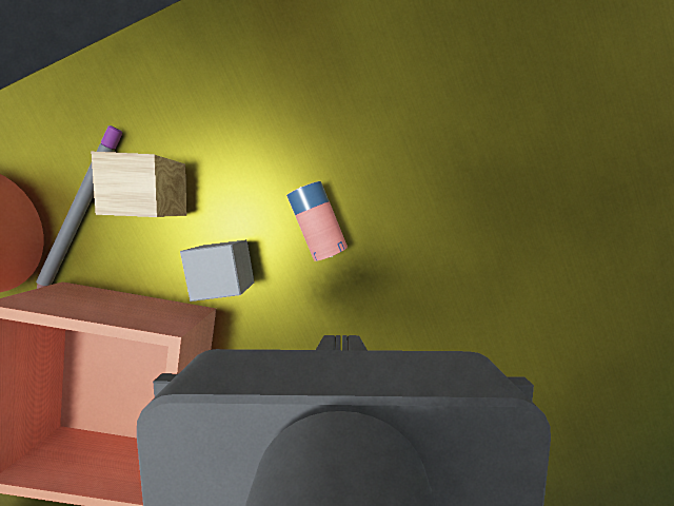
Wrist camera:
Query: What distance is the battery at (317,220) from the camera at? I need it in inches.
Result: 7.7in
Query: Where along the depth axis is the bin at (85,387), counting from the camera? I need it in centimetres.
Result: 23.8cm
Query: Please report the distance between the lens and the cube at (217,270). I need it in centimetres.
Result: 19.3cm
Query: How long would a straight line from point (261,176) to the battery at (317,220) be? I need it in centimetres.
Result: 5.9cm
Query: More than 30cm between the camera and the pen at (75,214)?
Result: nope
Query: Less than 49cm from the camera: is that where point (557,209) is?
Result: yep
